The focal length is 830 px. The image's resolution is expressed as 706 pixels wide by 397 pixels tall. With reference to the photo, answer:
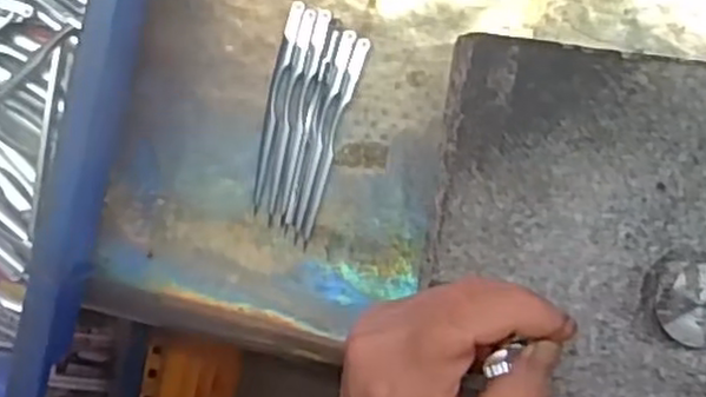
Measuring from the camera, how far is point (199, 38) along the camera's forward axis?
0.422m

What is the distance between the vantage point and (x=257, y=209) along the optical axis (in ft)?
1.391

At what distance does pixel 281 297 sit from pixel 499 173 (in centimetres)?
13.8

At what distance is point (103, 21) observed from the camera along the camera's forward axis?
0.348 meters

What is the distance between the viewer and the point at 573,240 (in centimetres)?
35.4

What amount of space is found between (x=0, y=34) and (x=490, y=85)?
247 millimetres

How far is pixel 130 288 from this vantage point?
43.2cm

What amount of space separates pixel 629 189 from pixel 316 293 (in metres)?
0.164

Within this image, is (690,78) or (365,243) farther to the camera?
(365,243)

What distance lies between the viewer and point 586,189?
13.83 inches

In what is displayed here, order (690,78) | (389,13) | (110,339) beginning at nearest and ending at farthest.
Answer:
(690,78)
(389,13)
(110,339)

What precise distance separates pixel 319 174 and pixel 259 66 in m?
0.063

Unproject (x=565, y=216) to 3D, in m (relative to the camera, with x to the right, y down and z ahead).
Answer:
(0.089, 0.007, 0.353)

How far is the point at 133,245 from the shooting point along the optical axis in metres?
0.432

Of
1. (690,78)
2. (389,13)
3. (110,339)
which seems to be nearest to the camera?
(690,78)

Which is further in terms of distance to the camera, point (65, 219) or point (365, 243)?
point (365, 243)

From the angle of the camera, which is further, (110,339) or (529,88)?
(110,339)

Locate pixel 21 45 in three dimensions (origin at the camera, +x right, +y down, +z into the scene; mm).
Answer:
(-171, -79, 418)

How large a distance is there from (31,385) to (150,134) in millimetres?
138

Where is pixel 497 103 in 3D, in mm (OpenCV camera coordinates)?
(61, -41, 351)

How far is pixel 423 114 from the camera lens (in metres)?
0.413

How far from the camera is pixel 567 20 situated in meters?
0.401

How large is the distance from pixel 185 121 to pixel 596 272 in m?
0.216
